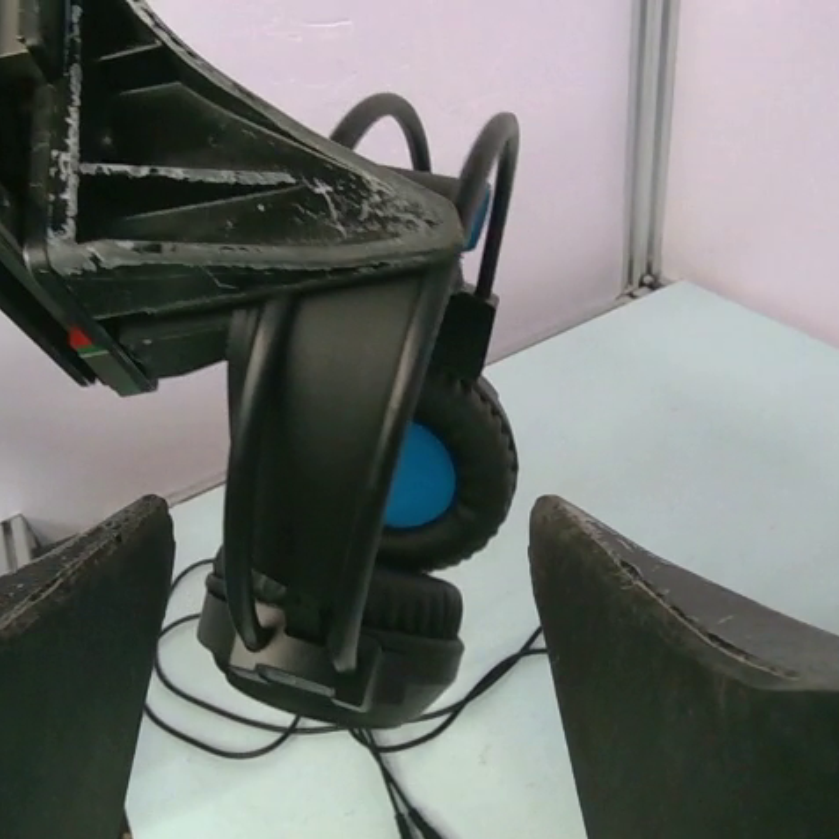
If a scanner moves across this frame left to right, which of the bulkier black headset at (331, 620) or the earcup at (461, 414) gets scanned earlier?
The bulkier black headset
Which of the earcup or the bulkier black headset has the larger y coordinate if y increases upward in the image?
The earcup
After turning the picture upside down, would the bulkier black headset end up nearer the top edge than the earcup?
Yes
In a Ken Burns effect going from the earcup to the bulkier black headset, does the view drift right or left?
Left
